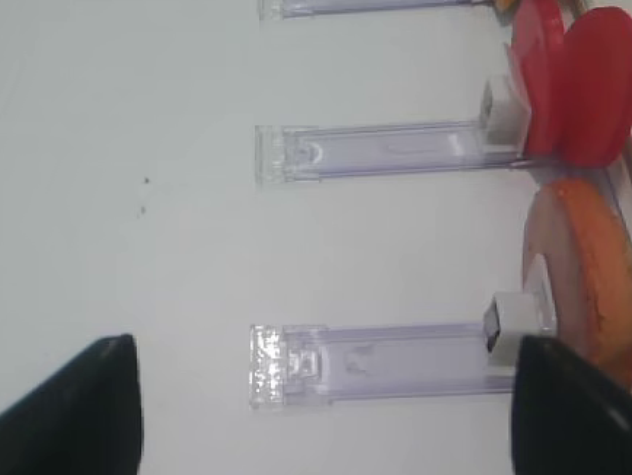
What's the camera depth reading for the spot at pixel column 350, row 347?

about 33.9cm

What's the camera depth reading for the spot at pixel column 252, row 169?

about 40.0cm

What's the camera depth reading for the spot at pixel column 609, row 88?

about 32.6cm

